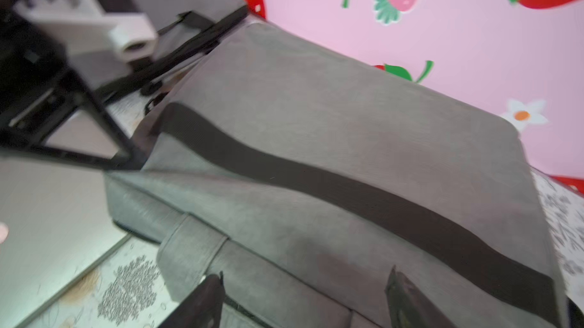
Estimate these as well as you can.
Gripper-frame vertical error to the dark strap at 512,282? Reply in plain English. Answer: You'd move 7.8 cm down.
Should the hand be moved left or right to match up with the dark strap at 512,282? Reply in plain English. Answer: Right, that's it.
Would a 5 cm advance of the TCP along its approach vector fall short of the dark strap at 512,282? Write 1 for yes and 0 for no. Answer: 1
